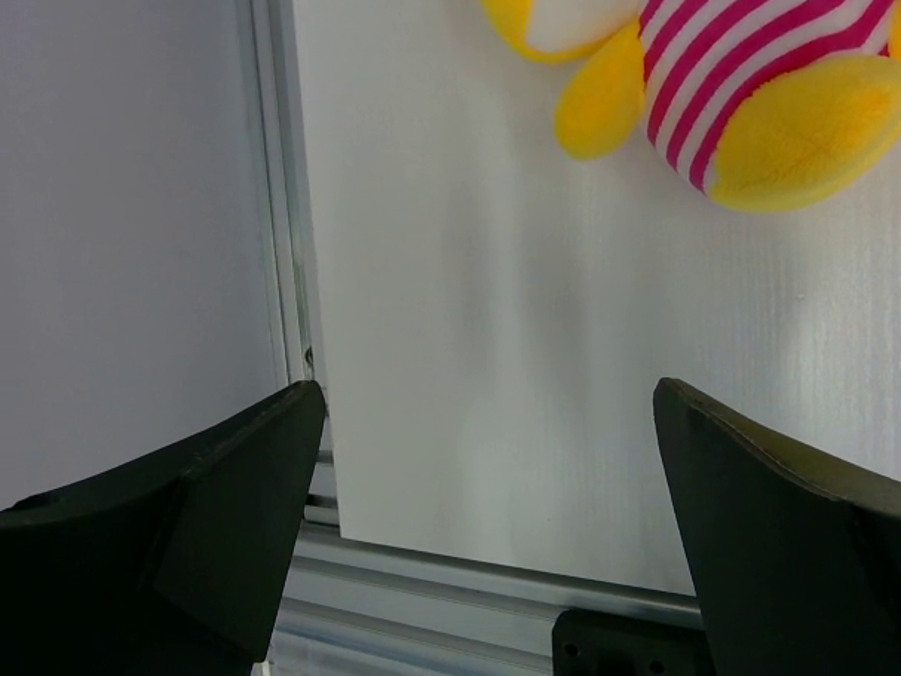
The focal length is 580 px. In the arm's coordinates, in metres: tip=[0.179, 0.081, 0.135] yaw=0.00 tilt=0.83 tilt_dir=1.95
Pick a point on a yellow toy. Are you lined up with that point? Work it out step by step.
Yellow toy: at (774, 78)
Spot straight below the gripper: (592, 334)
Gap right in the image: about 0.066 m
Gap up in the image: about 0.085 m
Image right, in the arm's axes = (cos(yaw), sin(yaw)) = (cos(0.00), sin(0.00)) = (1.000, 0.000)
Image up, in the arm's axes = (-sin(yaw), cos(yaw)) = (0.000, 1.000)
Move = gap right * image right + gap up * image up = 0.066 * (1.000, 0.000) + 0.085 * (0.000, 1.000) = (0.066, 0.085) m
New position = tip + move = (0.179, 0.081) + (0.066, 0.085) = (0.245, 0.166) m
Distance to move = sqrt(0.066^2 + 0.085^2) = 0.108 m
Lined up (within 0.02 m)? 0.108 >= 0.02, so no
